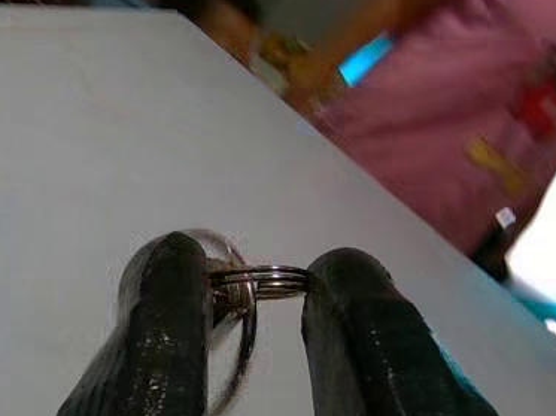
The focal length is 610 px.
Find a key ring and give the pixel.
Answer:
(248,290)

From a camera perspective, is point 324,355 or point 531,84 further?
point 531,84

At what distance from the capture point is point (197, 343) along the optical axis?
0.070 meters

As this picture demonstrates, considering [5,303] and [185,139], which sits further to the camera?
[185,139]

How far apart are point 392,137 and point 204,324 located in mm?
908

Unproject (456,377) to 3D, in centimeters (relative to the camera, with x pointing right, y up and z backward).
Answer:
(2.0, -1.9, -7.0)

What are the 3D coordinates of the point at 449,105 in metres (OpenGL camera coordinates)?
(0.250, 0.151, -0.941)

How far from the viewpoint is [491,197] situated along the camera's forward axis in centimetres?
97.9

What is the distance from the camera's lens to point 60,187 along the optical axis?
0.868ft

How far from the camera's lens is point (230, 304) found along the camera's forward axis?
0.333 feet

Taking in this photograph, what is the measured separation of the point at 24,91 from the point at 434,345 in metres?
0.298

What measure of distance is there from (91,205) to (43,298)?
75 mm

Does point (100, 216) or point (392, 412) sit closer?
point (392, 412)

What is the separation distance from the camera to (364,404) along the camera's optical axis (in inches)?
2.61

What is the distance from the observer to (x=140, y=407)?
0.059 m

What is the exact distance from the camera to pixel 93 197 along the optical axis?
0.906 feet

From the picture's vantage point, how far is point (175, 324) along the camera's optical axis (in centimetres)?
7.1

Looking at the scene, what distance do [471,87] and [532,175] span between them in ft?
0.558
